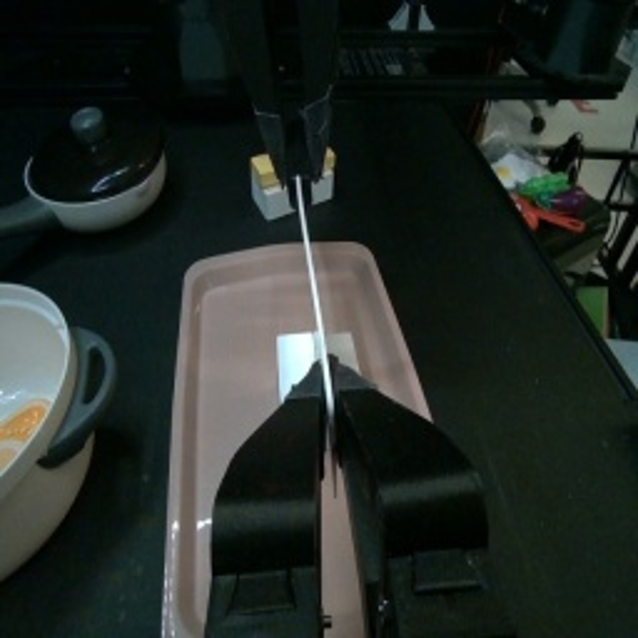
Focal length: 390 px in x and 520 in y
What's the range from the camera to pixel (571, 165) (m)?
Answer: ~0.911 m
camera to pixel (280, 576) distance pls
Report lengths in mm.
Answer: ~70 mm
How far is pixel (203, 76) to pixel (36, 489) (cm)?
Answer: ~42.4 cm
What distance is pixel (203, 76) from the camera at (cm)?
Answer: ~48.4 cm
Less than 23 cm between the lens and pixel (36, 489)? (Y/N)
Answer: Y
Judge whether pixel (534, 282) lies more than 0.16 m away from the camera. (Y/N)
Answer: Y
